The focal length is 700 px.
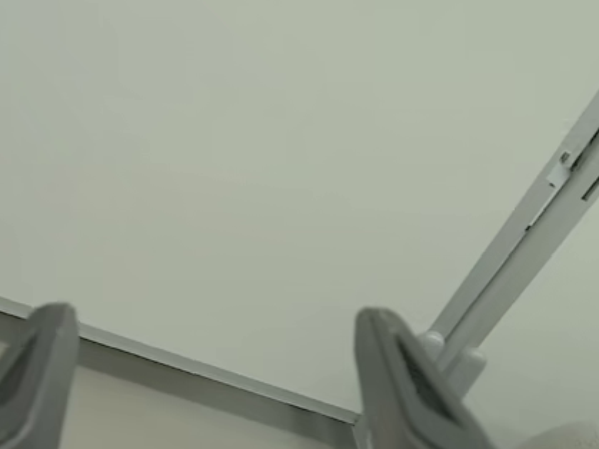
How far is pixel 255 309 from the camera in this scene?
2.838ft

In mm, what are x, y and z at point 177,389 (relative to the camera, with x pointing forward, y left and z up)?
(939, 165, -227)

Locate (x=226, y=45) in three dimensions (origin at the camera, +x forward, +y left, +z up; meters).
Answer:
(0.719, 0.074, 0.180)

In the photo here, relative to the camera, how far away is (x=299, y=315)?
0.879 m

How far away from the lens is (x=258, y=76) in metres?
0.738

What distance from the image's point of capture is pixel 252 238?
820 millimetres

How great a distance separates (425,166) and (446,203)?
55 mm

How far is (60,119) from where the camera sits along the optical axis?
721 millimetres

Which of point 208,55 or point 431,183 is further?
point 431,183

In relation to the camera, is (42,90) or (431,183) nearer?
(42,90)

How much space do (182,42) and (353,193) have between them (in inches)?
10.02

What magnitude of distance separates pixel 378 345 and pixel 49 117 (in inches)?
27.07

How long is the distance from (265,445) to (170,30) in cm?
54.8

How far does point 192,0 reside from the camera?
2.277 ft

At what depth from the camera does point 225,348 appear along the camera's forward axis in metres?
0.884

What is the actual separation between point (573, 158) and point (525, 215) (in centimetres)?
8.0

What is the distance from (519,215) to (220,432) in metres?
0.459

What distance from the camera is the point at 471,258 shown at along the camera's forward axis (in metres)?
0.879

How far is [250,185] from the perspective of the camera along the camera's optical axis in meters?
0.790

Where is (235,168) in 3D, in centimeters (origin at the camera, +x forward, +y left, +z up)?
(77.8, 7.1, 6.2)
